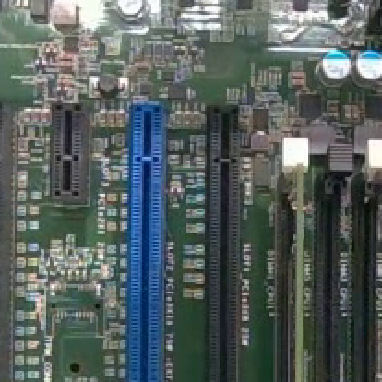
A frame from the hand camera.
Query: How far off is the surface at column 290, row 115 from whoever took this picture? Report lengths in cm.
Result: 20.5 centimetres
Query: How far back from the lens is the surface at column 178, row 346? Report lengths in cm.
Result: 19.7 centimetres
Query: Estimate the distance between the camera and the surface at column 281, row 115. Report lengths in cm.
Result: 20.5 centimetres
